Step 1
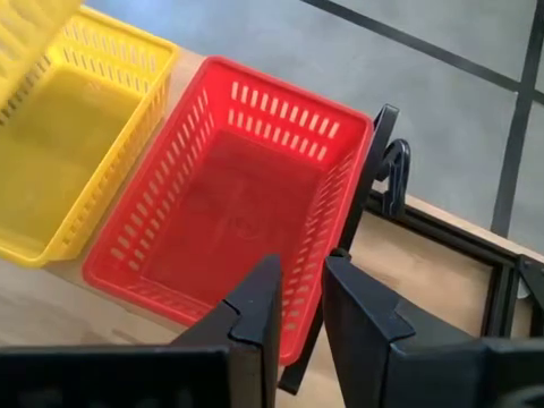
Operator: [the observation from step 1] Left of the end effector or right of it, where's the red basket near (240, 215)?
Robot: With respect to the fingers, the red basket near (240, 215) is located on the left.
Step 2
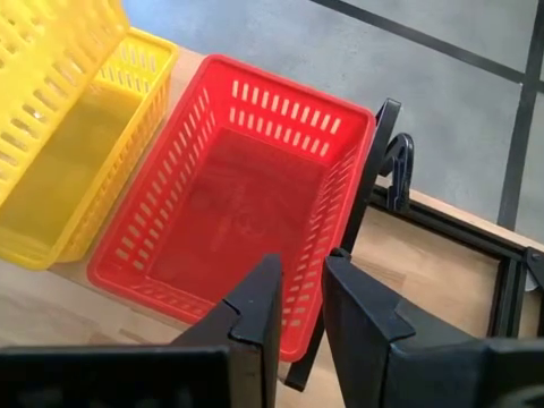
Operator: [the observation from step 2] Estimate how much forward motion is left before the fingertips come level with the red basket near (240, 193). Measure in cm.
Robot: The forward offset of the red basket near (240, 193) from the gripper's fingertips along the gripper's pointing direction is 14.9 centimetres.
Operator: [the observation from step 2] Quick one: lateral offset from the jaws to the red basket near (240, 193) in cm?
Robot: Measured sideways from the fingers, the position of the red basket near (240, 193) is 3.0 centimetres to the left.
